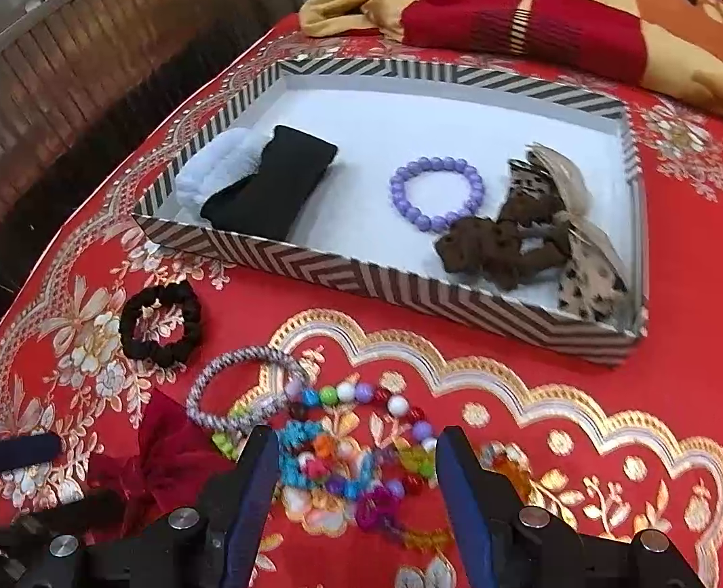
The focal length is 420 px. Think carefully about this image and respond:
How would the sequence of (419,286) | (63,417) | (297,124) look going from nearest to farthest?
(419,286)
(63,417)
(297,124)

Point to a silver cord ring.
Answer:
(243, 393)

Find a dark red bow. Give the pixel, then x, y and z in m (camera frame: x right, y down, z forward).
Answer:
(169, 453), at (-0.098, 0.080, 0.186)

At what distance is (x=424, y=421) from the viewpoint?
0.191 meters

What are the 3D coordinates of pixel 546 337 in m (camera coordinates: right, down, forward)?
(0.092, 0.020, 0.192)

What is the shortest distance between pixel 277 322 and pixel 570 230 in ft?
0.572

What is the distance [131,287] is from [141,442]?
13.5 cm

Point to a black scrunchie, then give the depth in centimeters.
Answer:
(160, 321), 25.5 centimeters

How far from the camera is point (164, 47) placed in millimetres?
494

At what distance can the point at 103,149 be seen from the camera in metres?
0.468

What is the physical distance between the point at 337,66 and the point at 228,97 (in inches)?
5.63

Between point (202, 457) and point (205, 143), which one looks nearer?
point (202, 457)

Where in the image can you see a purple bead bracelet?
(437, 193)

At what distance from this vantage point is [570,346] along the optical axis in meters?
0.189

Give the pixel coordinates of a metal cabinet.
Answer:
[8, 53]

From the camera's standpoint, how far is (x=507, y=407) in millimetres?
191

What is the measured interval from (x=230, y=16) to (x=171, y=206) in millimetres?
503

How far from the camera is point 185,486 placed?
17.6 cm

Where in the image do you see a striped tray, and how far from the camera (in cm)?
(386, 282), 21.2 cm

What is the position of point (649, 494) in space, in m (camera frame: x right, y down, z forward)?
(0.142, 0.093, 0.151)

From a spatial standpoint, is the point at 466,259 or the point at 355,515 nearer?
the point at 355,515

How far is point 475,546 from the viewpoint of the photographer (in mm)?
73

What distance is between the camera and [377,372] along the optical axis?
0.697ft
